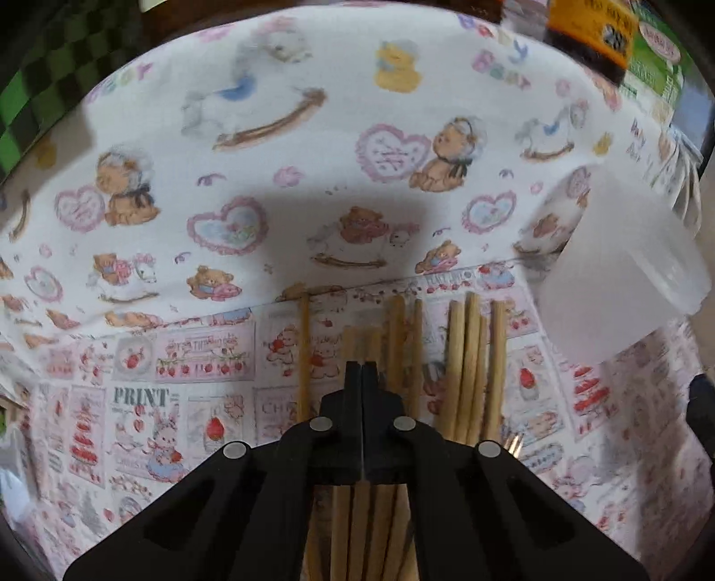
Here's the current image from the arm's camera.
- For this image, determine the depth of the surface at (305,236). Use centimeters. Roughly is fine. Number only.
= 12
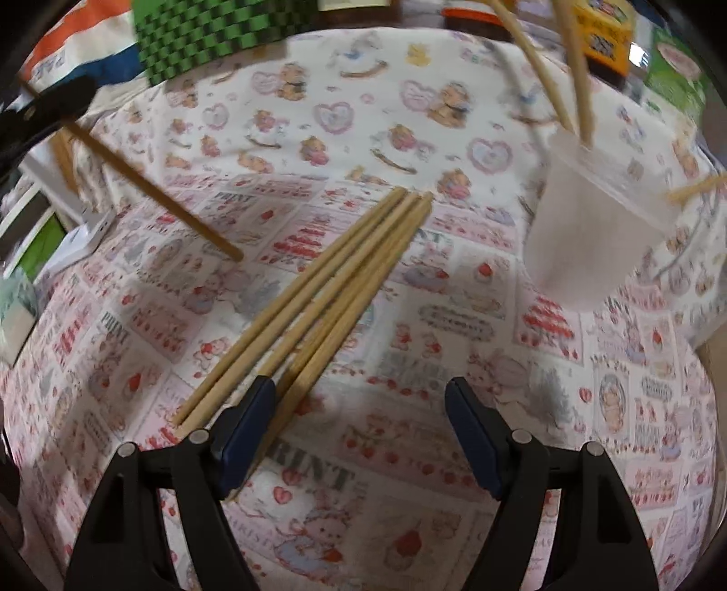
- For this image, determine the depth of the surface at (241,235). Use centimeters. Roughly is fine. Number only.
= 20
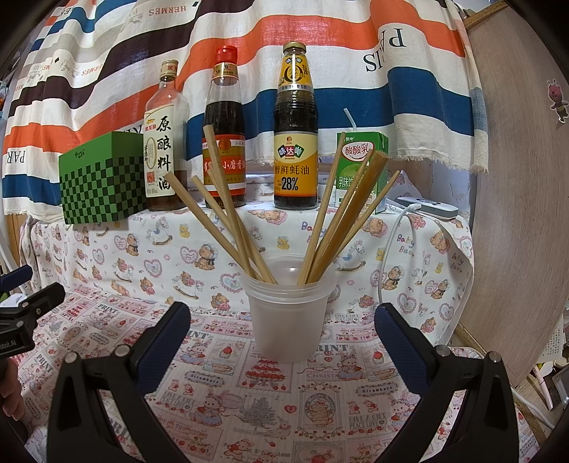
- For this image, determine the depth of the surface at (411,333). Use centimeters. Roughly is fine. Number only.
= 7
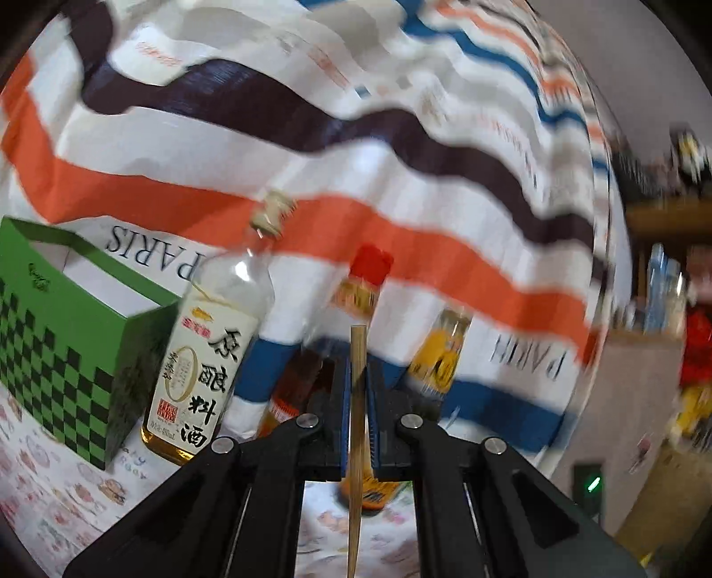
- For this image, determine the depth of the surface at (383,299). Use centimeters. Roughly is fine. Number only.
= 28
